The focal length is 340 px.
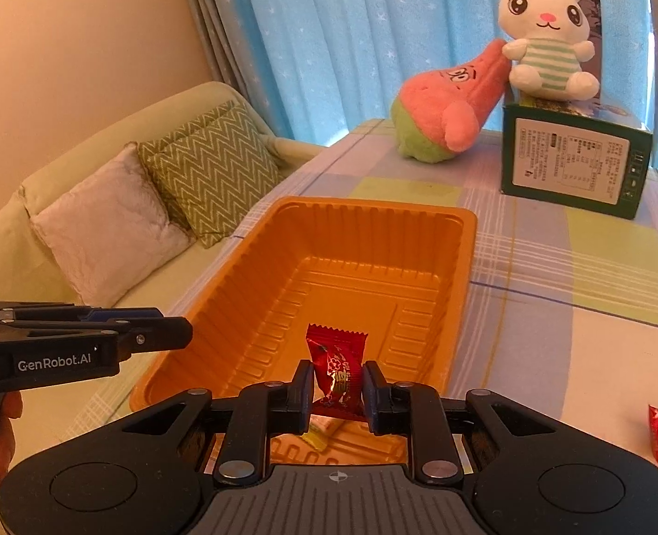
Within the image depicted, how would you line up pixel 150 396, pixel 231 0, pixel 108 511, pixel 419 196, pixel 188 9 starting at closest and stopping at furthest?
pixel 108 511 → pixel 150 396 → pixel 419 196 → pixel 231 0 → pixel 188 9

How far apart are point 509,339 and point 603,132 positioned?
11.15 inches

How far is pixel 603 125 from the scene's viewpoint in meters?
0.290

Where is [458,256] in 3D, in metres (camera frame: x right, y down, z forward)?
(0.104, -0.010, 0.266)

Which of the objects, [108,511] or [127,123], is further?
[127,123]

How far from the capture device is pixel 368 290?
0.345m

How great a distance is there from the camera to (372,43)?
80.7cm

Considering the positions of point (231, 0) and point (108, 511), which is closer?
point (108, 511)

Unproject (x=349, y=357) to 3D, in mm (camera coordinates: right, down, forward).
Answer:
(9, 38, 143)

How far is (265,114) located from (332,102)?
13.98 inches

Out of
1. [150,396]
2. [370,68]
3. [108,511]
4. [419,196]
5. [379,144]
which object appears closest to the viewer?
[108,511]

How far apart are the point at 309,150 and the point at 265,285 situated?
2.857ft

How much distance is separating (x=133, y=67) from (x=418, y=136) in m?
1.293

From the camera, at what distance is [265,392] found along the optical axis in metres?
0.089

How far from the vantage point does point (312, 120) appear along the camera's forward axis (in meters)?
1.234

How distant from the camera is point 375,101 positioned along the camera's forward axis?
95.0 cm

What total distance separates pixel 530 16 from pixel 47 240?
50.53 inches

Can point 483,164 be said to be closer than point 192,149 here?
Yes

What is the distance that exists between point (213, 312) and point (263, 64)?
1.250 metres

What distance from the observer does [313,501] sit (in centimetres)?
4.8

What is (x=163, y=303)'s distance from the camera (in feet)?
3.053

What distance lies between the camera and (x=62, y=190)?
88.0cm

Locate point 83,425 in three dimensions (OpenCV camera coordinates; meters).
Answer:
(-0.272, 0.168, 0.282)
